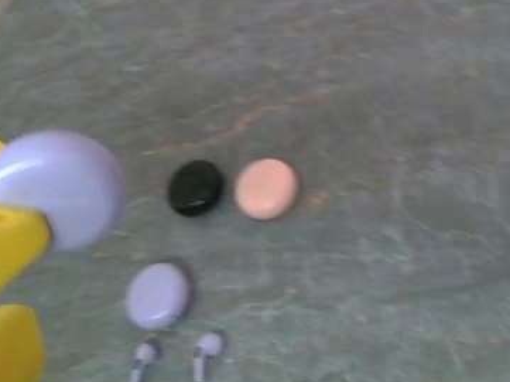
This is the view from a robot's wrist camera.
Query: Is a rightward move of the black disc at column 195, row 184 required to bring it in line with the stationary gripper? Yes or no?
Result: yes
Query: Is the claw left of the pink disc at column 267, row 183? Yes or no?
Result: no
